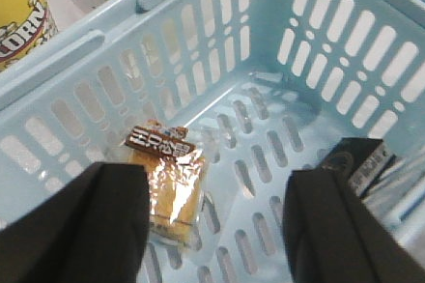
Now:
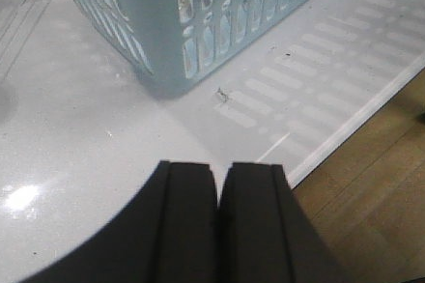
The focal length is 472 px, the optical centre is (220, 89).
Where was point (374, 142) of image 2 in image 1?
hidden
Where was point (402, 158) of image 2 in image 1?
hidden
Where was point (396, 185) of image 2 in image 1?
hidden
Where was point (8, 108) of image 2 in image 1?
out of view
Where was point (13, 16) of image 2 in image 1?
out of view
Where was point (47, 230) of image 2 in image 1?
out of view
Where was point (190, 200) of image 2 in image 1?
on the gripper
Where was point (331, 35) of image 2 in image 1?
hidden
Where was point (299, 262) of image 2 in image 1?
on the gripper
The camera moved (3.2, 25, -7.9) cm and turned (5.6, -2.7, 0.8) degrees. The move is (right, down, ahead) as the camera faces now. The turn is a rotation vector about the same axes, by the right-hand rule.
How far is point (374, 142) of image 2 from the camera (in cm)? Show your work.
Match in image 1: hidden, so can't triangulate
Estimated depth ≈ 118.6 cm
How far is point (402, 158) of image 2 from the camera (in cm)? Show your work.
Match in image 1: hidden, so can't triangulate
Estimated depth ≈ 115.9 cm
